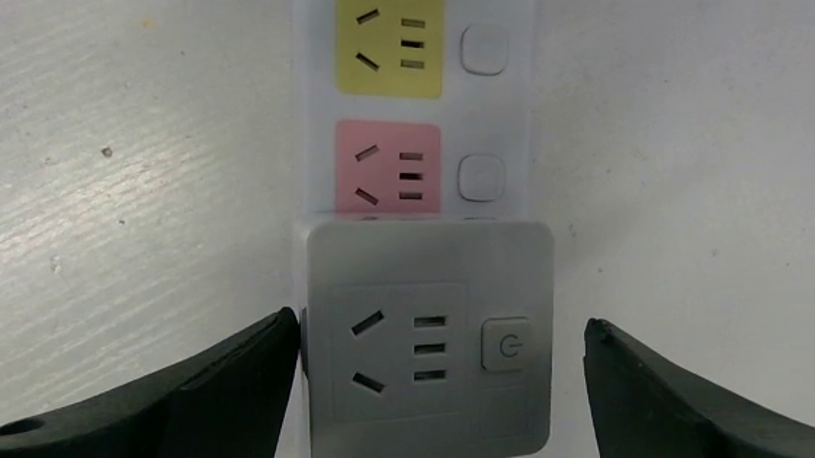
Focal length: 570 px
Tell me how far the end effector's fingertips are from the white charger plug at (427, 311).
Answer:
~2.1 cm
